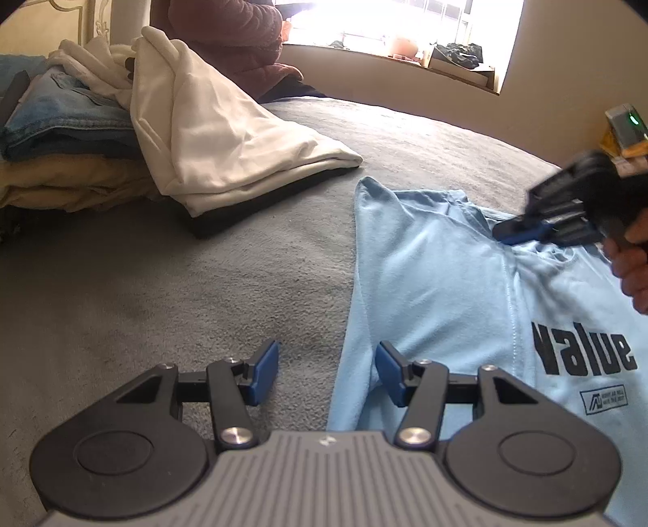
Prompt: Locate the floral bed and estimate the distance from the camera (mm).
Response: Not in view

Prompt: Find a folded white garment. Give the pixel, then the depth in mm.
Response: <227, 137>, 255 millimeters

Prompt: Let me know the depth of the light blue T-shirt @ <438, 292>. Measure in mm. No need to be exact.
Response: 205

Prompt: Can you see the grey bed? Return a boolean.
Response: True

